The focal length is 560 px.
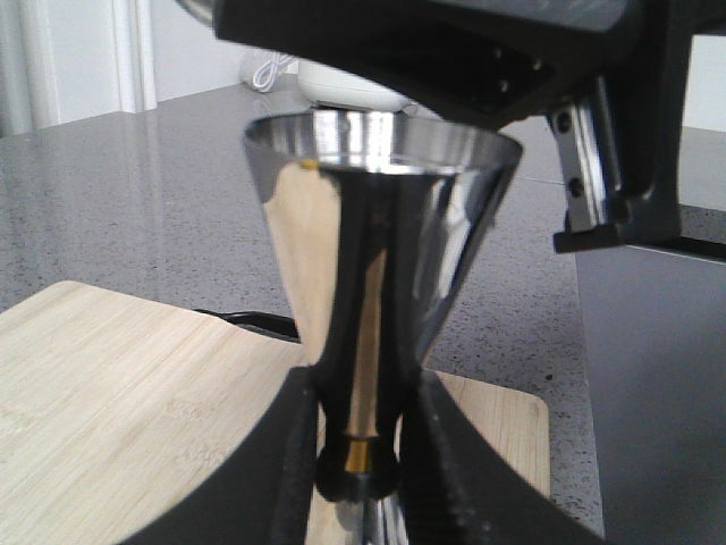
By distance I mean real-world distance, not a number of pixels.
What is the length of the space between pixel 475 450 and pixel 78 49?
2.626 feet

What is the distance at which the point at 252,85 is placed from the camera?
1.06 metres

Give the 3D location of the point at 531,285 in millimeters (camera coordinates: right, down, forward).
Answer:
(126, 27, 421)

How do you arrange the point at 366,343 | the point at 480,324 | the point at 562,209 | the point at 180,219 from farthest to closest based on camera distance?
1. the point at 562,209
2. the point at 180,219
3. the point at 480,324
4. the point at 366,343

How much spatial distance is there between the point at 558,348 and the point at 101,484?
257 millimetres

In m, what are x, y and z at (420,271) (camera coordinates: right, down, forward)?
(0.008, 0.003, 0.082)

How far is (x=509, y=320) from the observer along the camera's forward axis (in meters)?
0.37

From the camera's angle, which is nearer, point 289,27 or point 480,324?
point 289,27

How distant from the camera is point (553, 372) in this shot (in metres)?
0.32

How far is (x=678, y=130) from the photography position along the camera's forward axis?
0.12 m

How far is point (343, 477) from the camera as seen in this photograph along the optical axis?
0.344 ft

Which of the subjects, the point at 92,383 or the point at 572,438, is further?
the point at 572,438

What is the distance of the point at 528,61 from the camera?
0.401ft

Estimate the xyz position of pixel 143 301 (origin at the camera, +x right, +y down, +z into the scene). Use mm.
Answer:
(-124, 29, 317)

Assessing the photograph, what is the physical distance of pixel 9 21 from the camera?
636mm

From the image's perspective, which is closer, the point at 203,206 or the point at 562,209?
the point at 203,206

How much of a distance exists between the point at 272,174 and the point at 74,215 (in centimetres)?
44.8

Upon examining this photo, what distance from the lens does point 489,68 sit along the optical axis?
0.13 meters

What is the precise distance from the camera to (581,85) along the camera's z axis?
0.399 ft

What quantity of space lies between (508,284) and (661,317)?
35.8 cm

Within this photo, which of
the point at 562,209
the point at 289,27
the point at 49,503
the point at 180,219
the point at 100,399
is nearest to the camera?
the point at 289,27

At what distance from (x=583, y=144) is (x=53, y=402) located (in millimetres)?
230
